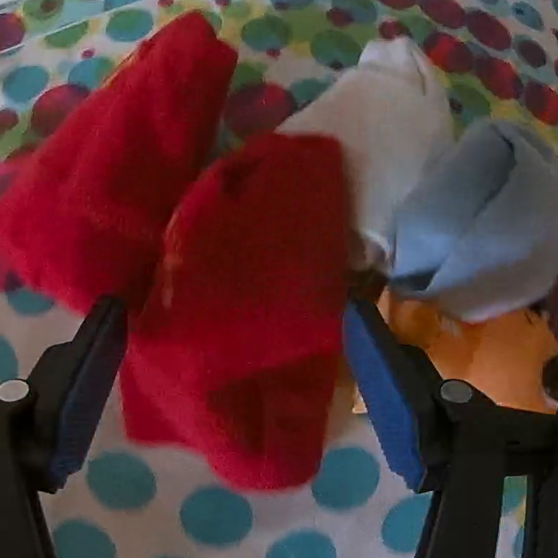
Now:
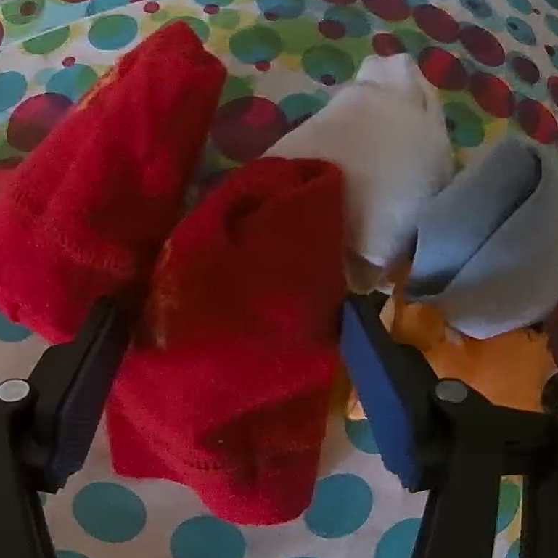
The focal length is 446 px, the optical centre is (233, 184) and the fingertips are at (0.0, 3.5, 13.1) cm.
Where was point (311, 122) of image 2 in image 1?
[316, 103]
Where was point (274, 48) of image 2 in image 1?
[284, 37]
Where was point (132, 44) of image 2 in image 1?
[148, 35]
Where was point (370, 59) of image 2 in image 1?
[373, 43]
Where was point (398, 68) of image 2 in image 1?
[399, 51]
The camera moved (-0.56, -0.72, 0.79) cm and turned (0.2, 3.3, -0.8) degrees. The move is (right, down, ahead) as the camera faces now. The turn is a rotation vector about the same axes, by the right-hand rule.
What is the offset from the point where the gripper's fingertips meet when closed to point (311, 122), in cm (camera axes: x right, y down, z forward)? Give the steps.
In image 1: (316, 103)
Lens distortion: small
With the camera's turn undone = (316, 103) rotated by (-0.2, -3.3, 0.8) degrees = (291, 106)
Disparity in x = 291 − 311 = -20 px
Pixels from centre = 291 − 233 = 58 px
Depth = (focal length × move right − pixels from centre × move ahead) / disparity = (446 × (-0.56) − 58 × 0.79) / (-20) = (-249.76 − 45.82) / (-20) = -295.58 / (-20) = 14.8 cm
Right of the camera = (x − centre x) × depth / focal length = (311 − 233) × 14.8 / 446 = 2.6 cm
Down from the camera = (y − centre y) × depth / focal length = (122 − 184) × 14.8 / 446 = -2.1 cm
Offset = (right, down, depth) − fingertips = (2.6, -2.1, 14.8) − (0.0, 3.5, 13.1) = (2.6, -5.6, 1.7) cm
Would closing now pinch that exact spot? no
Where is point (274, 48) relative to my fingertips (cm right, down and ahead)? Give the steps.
In image 1: (284, 37)
Lens distortion: small
With the camera's turn undone = (284, 37) rotated by (-0.2, -3.3, 0.8) degrees = (260, 40)
Disparity in x = 260 − 274 = -14 px
Pixels from centre = 260 − 233 = 27 px
Depth = (focal length × move right − pixels from centre × move ahead) / disparity = (446 × (-0.56) − 27 × 0.79) / (-14) = (-249.76 − 21.33) / (-14) = -271.09 / (-14) = 19.4 cm
Right of the camera ≈ 1.9 cm
Down from the camera ≈ -6.1 cm
Offset = (right, down, depth) − fingertips = (1.9, -6.1, 19.4) − (0.0, 3.5, 13.1) = (1.9, -9.6, 6.3) cm
Would closing now pinch that exact spot? no
